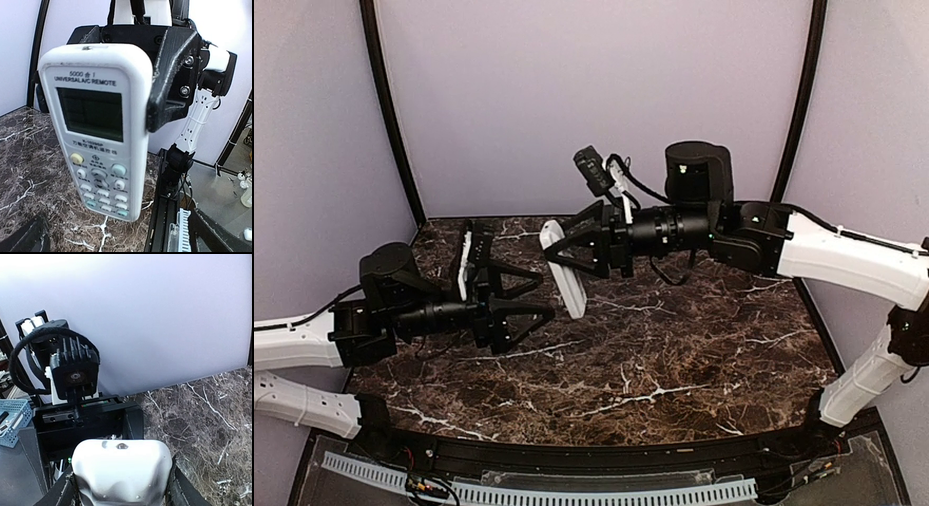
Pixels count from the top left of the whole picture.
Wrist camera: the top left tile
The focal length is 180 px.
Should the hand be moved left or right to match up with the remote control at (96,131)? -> Left.
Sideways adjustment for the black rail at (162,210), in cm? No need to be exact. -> Right: 13 centimeters.
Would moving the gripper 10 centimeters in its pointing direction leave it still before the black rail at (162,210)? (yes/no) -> Yes.
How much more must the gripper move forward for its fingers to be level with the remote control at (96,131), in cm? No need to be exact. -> 1 centimeter.
